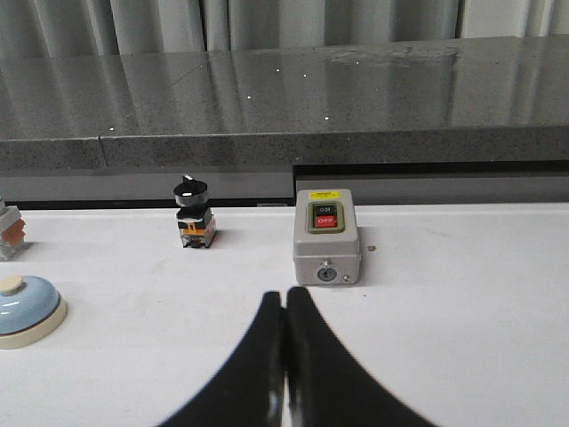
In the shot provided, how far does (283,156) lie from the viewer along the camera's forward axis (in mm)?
497

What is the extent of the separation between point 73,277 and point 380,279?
0.974 feet

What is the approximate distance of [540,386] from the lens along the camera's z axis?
29.1 centimetres

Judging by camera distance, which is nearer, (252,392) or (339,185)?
(252,392)

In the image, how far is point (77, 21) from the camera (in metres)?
1.091

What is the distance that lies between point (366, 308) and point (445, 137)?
0.213 metres

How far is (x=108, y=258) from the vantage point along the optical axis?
458 millimetres

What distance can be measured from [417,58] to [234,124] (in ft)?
1.514

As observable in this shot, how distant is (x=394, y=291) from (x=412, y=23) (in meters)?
0.843

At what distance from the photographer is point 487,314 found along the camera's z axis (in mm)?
354

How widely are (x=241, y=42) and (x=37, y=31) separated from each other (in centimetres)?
53.6

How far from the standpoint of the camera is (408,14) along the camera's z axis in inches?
40.36

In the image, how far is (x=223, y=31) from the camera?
1039 millimetres

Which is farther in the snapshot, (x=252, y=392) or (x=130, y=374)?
(x=130, y=374)

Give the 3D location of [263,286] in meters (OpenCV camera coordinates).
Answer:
(-0.017, 0.077, 0.403)

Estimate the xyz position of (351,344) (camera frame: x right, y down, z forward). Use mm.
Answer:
(53, 108, 335)

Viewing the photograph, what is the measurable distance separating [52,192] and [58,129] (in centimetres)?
8.2

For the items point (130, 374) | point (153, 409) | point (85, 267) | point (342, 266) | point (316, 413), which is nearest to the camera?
point (316, 413)

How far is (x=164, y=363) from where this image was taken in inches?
13.03

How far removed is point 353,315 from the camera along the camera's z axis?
1.188 feet

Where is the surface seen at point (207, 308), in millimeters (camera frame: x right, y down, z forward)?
(-65, 91, 382)

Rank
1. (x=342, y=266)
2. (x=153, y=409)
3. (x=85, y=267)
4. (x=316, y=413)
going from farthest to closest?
1. (x=85, y=267)
2. (x=342, y=266)
3. (x=153, y=409)
4. (x=316, y=413)

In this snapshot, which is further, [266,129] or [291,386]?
[266,129]
